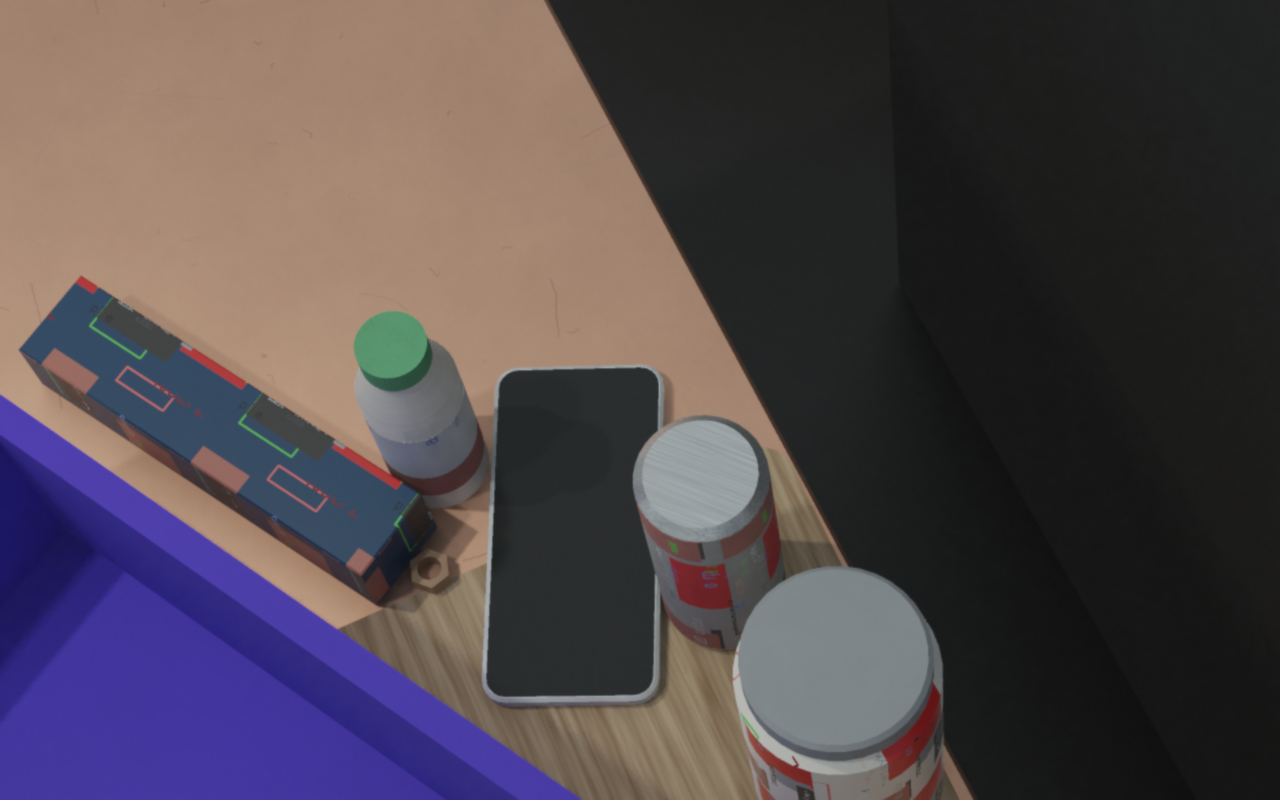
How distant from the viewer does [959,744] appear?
83.52 inches

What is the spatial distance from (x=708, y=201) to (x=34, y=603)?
114.4 centimetres

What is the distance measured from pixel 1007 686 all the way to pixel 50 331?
3.423 feet

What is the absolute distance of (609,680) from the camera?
1.21 meters

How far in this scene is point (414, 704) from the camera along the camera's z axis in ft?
3.60

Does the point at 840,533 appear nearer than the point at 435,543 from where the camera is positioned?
No

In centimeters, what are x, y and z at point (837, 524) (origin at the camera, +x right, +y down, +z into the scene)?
(15.1, 9.5, 220.2)

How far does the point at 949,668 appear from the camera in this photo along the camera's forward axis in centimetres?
214.6

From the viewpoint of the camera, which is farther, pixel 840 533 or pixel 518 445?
pixel 840 533

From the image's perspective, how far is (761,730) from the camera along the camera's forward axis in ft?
3.49

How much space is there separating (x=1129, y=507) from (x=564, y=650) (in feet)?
2.48

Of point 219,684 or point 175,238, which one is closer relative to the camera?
point 219,684

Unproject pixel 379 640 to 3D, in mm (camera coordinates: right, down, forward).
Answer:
(-112, 103, 1238)

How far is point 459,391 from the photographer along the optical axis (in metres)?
1.19

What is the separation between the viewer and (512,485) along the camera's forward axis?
4.108ft

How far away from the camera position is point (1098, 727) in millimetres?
2116

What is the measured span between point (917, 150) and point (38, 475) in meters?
0.96

